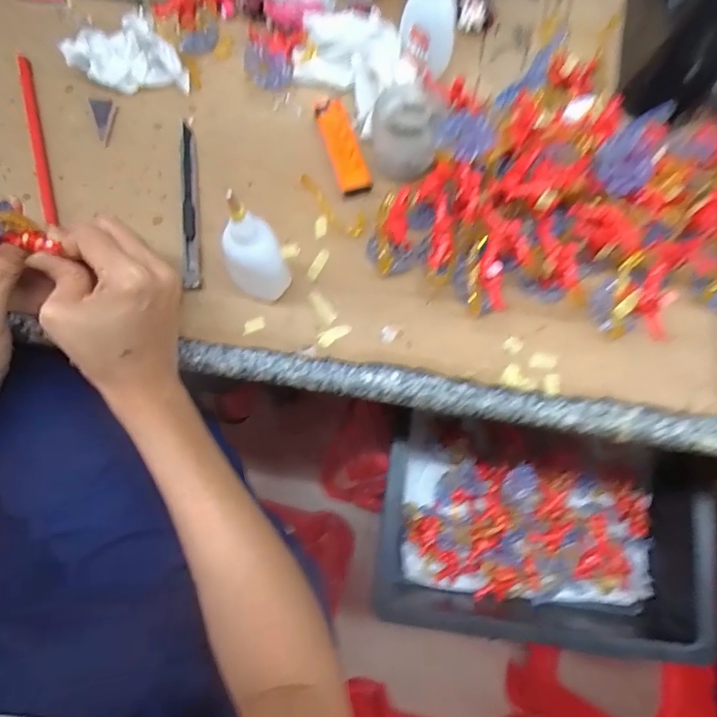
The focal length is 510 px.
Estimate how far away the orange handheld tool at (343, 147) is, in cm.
37.5
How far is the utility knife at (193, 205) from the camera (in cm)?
37.2
